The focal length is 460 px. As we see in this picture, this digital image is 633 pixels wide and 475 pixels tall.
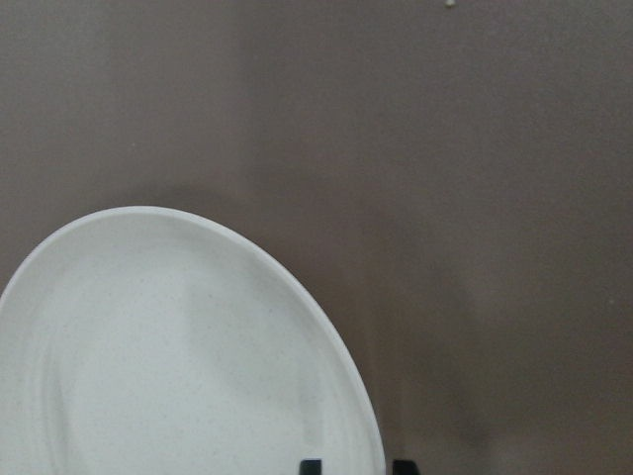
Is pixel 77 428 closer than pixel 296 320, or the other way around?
pixel 296 320

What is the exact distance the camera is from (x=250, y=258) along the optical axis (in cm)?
17.6

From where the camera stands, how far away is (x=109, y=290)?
210 mm

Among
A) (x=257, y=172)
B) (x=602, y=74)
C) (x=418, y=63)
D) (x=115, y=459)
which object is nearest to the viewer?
(x=602, y=74)

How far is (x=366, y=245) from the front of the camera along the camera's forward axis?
171mm

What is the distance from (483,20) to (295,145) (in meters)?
0.079

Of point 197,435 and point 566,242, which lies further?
point 197,435

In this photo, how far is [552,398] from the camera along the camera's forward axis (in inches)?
5.90

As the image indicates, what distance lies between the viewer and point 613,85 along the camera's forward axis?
0.141 m

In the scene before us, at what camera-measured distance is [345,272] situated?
17.4 cm

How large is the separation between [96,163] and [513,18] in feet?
0.616

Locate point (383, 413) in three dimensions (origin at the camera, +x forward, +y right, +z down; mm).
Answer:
(171, 24, 66)

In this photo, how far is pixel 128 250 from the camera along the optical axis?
0.198 metres

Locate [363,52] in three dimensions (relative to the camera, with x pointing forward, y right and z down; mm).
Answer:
(169, 17, -68)

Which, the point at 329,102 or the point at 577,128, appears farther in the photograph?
the point at 329,102

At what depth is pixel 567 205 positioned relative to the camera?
14.6 cm

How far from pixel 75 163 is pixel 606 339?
0.235m

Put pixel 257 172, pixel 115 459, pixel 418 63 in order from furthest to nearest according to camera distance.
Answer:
pixel 115 459 → pixel 257 172 → pixel 418 63

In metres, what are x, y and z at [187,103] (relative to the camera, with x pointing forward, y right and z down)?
(0.199, -0.057, -0.058)

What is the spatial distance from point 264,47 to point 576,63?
0.369 ft

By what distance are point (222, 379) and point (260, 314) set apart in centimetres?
3.5

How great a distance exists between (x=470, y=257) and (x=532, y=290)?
22mm

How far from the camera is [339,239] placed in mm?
175
